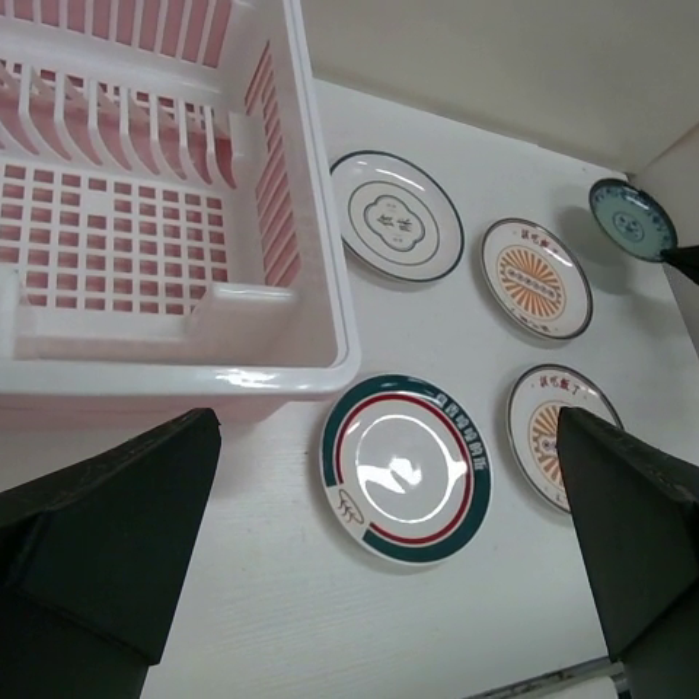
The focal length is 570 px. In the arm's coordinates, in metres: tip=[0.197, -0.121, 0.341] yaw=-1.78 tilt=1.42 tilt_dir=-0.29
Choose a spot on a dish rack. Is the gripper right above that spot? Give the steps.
Dish rack: pixel (141, 255)
Spot straight below the gripper: (188, 582)
Gap right in the image ≈ -0.085 m
Gap up in the image ≈ 0.253 m
Image right, in the arm's axes = (cos(yaw), sin(yaw)) = (cos(-1.78), sin(-1.78)) = (-0.208, -0.978)
Image up, in the arm's axes = (-sin(yaw), cos(yaw)) = (0.978, -0.208)
Move = gap right × image right + gap up × image up = -0.085 × (-0.208, -0.978) + 0.253 × (0.978, -0.208) = (0.265, 0.031) m
Goal = tip + move = (0.197, -0.121) + (0.265, 0.031) = (0.462, -0.090) m
Length of the move = √(0.265² + 0.031²) = 0.267 m
Lined up (within 0.02 m)? 0.267 ≥ 0.02, so no
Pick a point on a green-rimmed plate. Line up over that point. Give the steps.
Green-rimmed plate: pixel (407, 476)
Spot straight below the gripper: (188, 582)
Gap right in the image ≈ 0.178 m
Gap up in the image ≈ 0.104 m
Image right, in the arm's axes = (cos(yaw), sin(yaw)) = (cos(-1.78), sin(-1.78)) = (-0.208, -0.978)
Image up, in the arm's axes = (-sin(yaw), cos(yaw)) = (0.978, -0.208)
Move = gap right × image right + gap up × image up = 0.178 × (-0.208, -0.978) + 0.104 × (0.978, -0.208) = (0.065, -0.196) m
Goal = tip + move = (0.197, -0.121) + (0.065, -0.196) = (0.262, -0.317) m
Length of the move = √(0.065² + (-0.196)²) = 0.206 m
Lined up already (within 0.02 m)? 0.206 ≥ 0.02, so no
